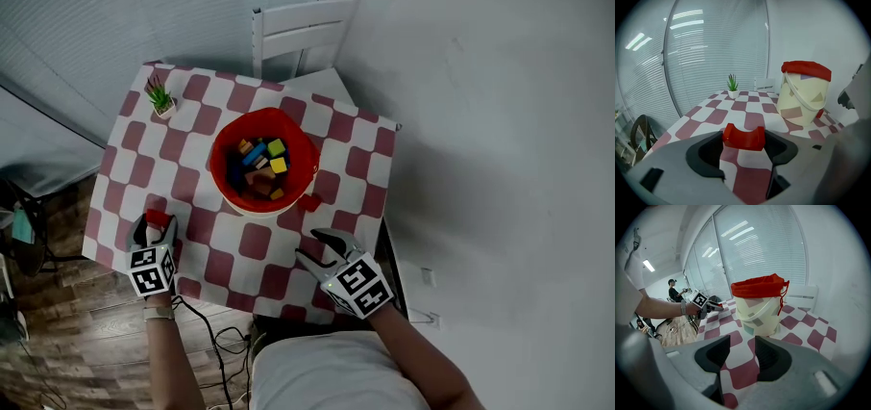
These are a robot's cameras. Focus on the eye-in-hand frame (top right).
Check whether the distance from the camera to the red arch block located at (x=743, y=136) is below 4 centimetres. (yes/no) No.
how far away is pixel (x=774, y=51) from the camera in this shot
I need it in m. 0.597 metres.
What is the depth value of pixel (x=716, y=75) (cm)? 51.2 centimetres.
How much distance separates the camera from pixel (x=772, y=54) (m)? 0.607 metres.
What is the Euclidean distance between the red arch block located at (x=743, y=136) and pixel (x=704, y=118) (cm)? 17.6 centimetres.
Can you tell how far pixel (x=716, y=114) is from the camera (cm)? 22.4 centimetres.
